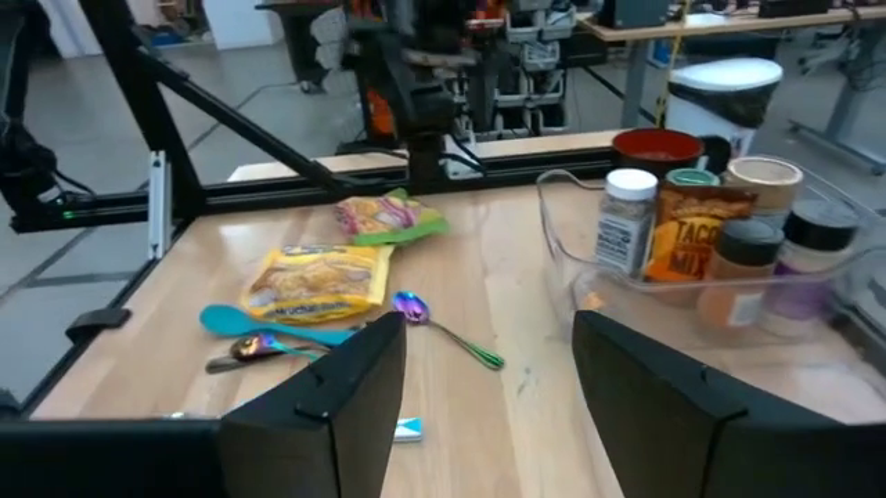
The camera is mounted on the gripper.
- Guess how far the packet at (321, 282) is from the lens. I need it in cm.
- 45.1cm
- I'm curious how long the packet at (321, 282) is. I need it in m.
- 0.138m
